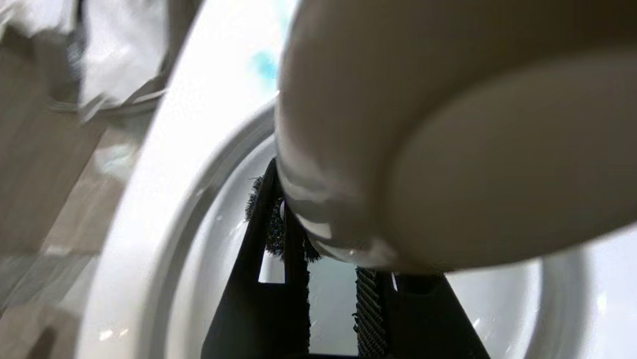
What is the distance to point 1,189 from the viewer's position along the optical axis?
1.860 feet

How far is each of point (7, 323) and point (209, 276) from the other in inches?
23.87

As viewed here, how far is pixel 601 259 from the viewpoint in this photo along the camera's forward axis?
0.272 meters

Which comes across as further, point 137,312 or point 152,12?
point 152,12

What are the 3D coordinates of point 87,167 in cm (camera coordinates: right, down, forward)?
(-42.8, -2.3, 71.8)

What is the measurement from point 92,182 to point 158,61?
40.7cm

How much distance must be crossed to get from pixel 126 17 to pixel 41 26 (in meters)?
0.100

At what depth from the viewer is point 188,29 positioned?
0.427 m

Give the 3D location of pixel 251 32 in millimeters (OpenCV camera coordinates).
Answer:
(-49, -106, 291)

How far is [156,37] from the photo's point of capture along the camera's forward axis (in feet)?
1.392

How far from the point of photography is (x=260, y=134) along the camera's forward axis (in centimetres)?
31.6

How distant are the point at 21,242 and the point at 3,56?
0.345 metres

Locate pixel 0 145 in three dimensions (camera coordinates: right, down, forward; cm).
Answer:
(-44.4, -4.7, 52.8)

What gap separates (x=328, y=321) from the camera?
16.54 inches

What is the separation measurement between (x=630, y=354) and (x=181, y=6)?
1.589 ft

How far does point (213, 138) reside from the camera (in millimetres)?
284

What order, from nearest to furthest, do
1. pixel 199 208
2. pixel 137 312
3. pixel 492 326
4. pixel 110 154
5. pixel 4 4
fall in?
pixel 137 312, pixel 199 208, pixel 492 326, pixel 4 4, pixel 110 154

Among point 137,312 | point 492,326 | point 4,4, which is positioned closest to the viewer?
point 137,312

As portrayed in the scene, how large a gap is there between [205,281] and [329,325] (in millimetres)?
141

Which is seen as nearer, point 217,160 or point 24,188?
point 217,160

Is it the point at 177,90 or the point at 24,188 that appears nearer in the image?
the point at 177,90

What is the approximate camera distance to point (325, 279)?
427mm

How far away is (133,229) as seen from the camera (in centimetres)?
27.8
